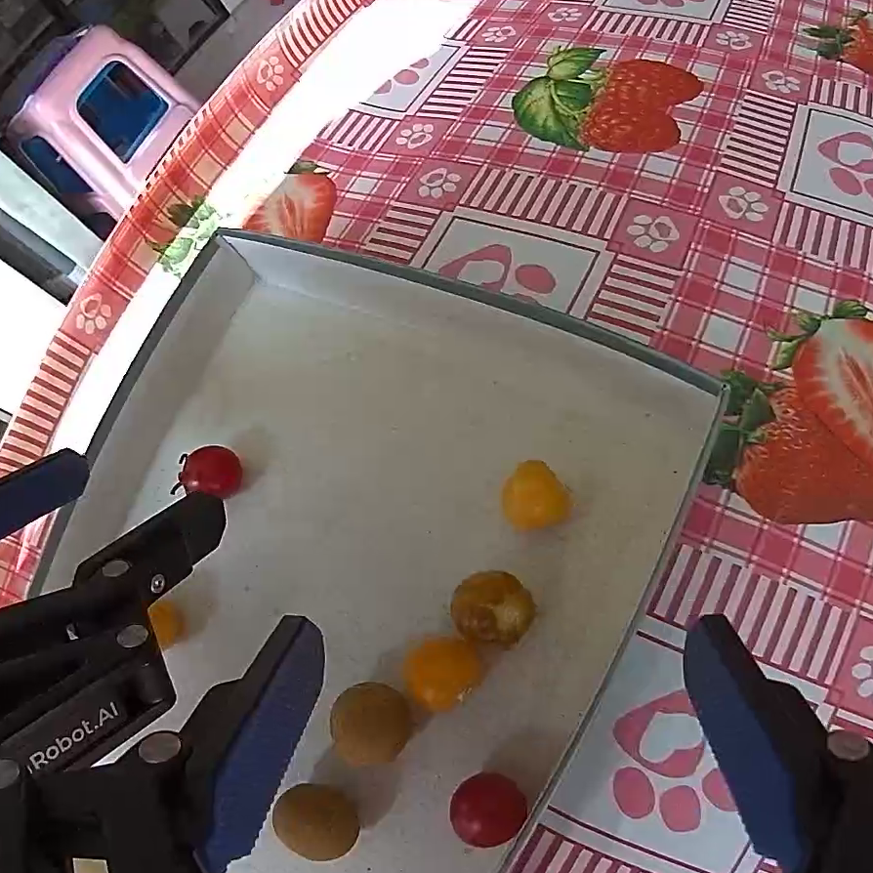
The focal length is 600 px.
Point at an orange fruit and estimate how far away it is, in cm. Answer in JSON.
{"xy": [535, 497], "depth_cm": 17.2}
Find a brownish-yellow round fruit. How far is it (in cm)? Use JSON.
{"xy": [372, 723], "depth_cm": 15.7}
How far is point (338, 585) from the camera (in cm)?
19.3
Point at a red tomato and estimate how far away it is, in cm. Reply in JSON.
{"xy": [486, 806], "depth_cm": 14.8}
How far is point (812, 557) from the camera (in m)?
0.165
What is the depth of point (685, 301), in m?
0.200
